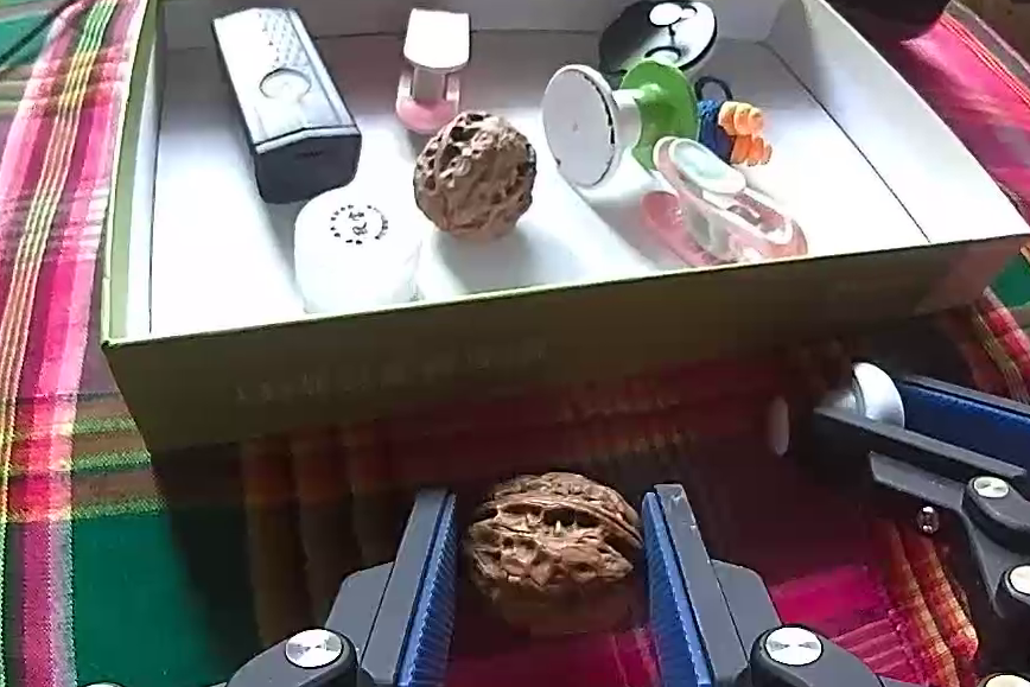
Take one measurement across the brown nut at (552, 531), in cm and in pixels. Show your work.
True size ≈ 2.6 cm
Edges: (552, 472), (552, 634)
Size in the image = 634 − 472 = 162 px
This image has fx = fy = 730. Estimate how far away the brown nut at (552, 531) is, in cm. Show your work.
Distance from the camera = focal length × true size / size in the image = 730 × 2.6 / 162 = 11.7 cm
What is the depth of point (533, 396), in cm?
15.6
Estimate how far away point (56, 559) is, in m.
0.11
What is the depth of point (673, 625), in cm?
8.7
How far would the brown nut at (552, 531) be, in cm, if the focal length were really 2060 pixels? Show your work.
Distance from the camera = focal length × true size / size in the image = 2060 × 2.6 / 162 = 33.1 cm
